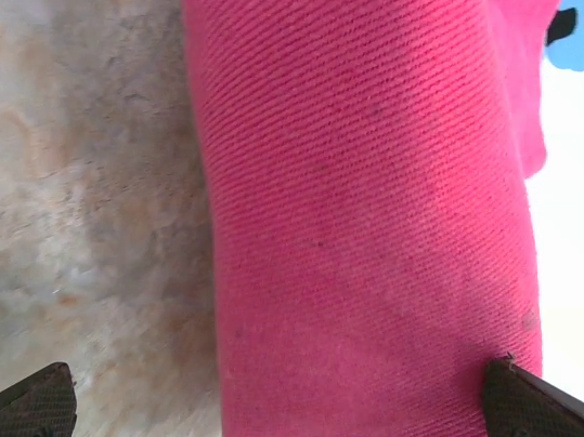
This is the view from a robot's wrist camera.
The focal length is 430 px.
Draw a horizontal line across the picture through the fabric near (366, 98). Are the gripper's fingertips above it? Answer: No.
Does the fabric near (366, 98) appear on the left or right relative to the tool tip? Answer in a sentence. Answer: The side of the gripper that the fabric near (366, 98) is on is the right.
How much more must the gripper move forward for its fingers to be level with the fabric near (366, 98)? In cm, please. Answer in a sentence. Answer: The gripper's remaining advance to be level with the fabric near (366, 98) is 1.6 cm.
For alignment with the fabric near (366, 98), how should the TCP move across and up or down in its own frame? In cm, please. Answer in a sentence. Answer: In gripper coordinates, pointing the fingers straight at the fabric near (366, 98) calls for a shift of 1.7 cm to the right and 6.0 cm up.
